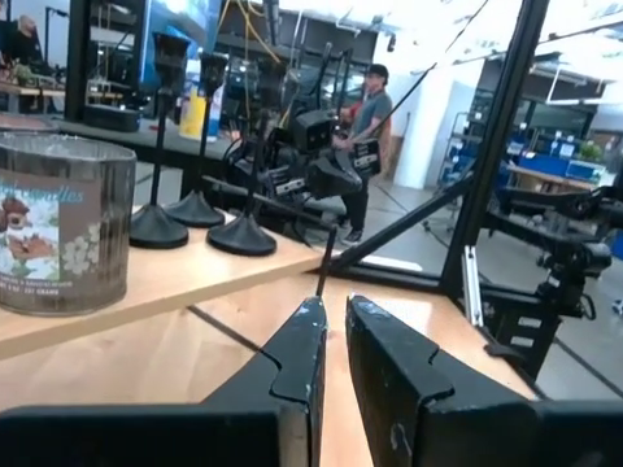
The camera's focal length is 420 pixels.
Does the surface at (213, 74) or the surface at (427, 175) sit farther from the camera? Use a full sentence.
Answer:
Checking the surface at (213, 74) against the surface at (427, 175), the farther from the camera turns out to be the surface at (427, 175).
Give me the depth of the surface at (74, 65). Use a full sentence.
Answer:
In this image, the depth of the surface at (74, 65) is roughly 40.2in.
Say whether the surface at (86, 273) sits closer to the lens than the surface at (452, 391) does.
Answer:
No
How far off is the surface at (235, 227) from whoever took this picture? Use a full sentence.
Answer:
Measured from the camera, the surface at (235, 227) is 15.6in away.
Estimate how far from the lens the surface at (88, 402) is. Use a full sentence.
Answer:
From the lens, the surface at (88, 402) is about 14.2in away.
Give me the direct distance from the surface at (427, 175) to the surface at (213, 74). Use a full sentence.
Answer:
The surface at (427, 175) and the surface at (213, 74) are 189.6in apart.
